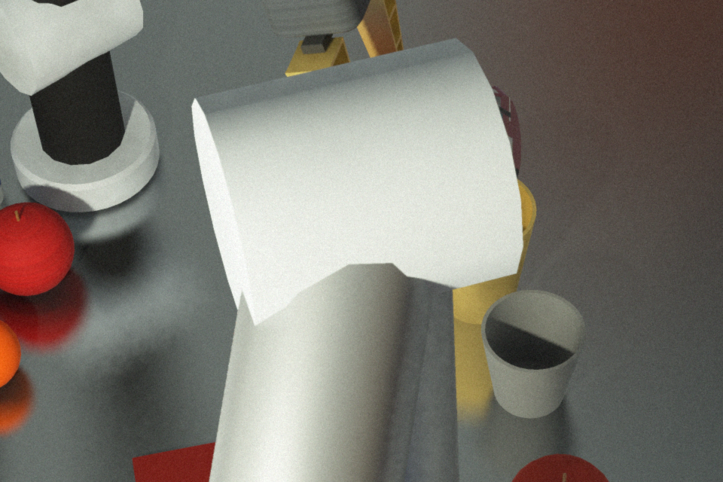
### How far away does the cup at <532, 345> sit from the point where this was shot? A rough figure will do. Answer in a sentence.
The cup at <532, 345> appears at a camera distance of 1.3m.

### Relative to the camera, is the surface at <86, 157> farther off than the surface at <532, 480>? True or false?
true

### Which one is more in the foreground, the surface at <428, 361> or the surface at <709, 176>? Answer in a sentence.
Between the surface at <428, 361> and the surface at <709, 176>, the lens is nearest to the surface at <428, 361>.

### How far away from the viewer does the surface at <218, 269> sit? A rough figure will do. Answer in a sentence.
The z-distance from the camera to the surface at <218, 269> is 1.4m.

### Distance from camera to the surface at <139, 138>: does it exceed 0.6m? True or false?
true

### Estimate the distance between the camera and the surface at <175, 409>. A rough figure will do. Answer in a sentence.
Looking through the camera, the surface at <175, 409> is about 1.3m away.

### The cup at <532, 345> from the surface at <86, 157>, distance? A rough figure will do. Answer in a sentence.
The cup at <532, 345> and the surface at <86, 157> are 0.4m apart.

